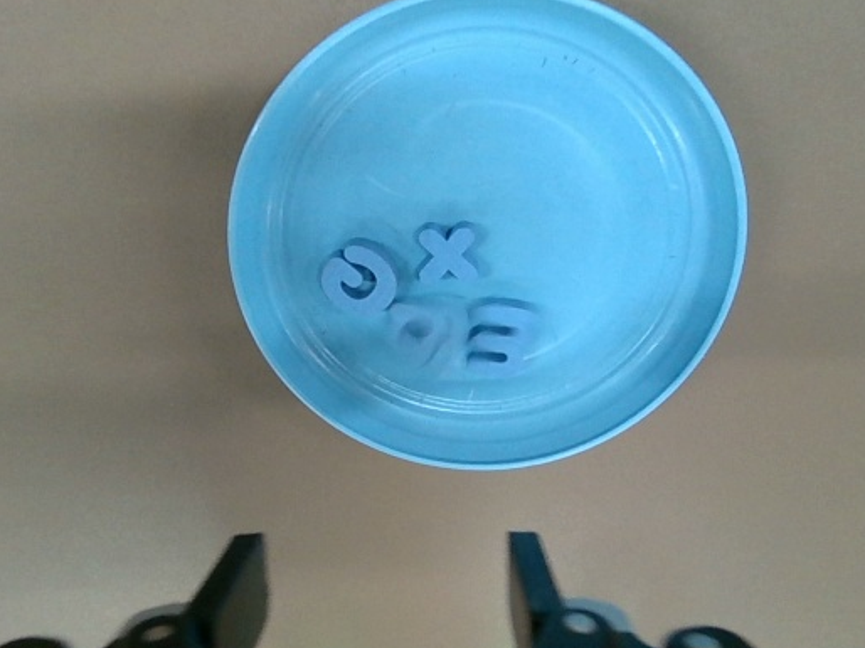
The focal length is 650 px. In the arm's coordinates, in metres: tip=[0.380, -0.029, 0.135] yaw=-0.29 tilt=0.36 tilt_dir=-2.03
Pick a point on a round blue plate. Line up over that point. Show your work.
Round blue plate: pixel (643, 122)
Spot straight below the gripper: (418, 325)
Offset right in the image ≈ 0.084 m
Offset up in the image ≈ 0.087 m
Image right, in the arm's axes = (cos(yaw), sin(yaw)) = (cos(-0.29), sin(-0.29)) = (0.958, -0.286)
Image up, in the arm's axes = (-sin(yaw), cos(yaw)) = (0.286, 0.958)
Move = offset right · image right + offset up · image up = 0.084 · (0.958, -0.286) + 0.087 · (0.286, 0.958) = (0.105, 0.059) m
Target = tip + move = (0.380, -0.029) + (0.105, 0.059) = (0.485, 0.030) m
Length of the move = √(0.105² + 0.059²) = 0.120 m
Lined up already (within 0.02 m)? 0.120 ≥ 0.02, so no
